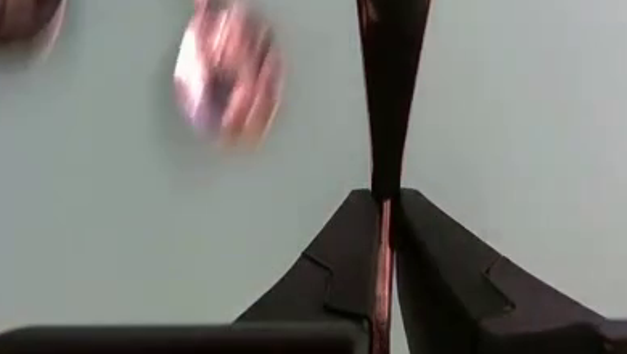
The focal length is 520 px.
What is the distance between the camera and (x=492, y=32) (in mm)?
210

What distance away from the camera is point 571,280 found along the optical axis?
0.21 meters

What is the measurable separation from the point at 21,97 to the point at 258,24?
0.10 m

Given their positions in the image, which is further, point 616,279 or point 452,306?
point 616,279

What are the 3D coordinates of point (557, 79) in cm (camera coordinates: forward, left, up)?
(20.9, -10.1, 4.0)

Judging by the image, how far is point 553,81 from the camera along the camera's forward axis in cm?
20.9

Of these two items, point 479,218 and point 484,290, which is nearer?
point 484,290

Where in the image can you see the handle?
(385,171)

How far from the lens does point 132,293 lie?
21.1cm

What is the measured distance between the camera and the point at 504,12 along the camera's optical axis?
21.1 cm

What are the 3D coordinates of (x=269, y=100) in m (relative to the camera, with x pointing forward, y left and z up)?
(0.203, 0.017, 0.030)

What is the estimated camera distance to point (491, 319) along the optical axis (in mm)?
61

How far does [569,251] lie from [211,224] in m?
0.14

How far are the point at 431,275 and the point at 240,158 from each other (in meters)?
0.14

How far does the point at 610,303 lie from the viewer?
206mm

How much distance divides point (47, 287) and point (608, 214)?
22.3 cm

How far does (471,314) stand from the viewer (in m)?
0.06
